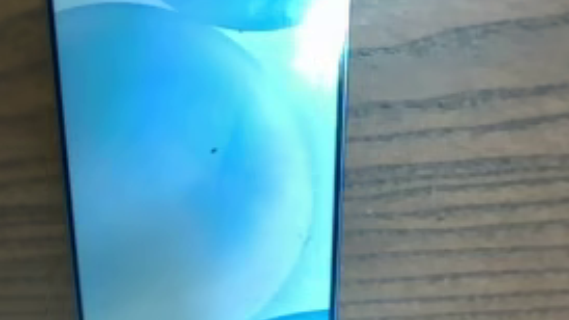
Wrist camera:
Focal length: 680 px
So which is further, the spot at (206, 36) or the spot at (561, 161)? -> the spot at (561, 161)
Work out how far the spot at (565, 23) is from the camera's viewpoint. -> approximately 18.9 cm
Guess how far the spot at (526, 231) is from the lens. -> approximately 20.2 cm
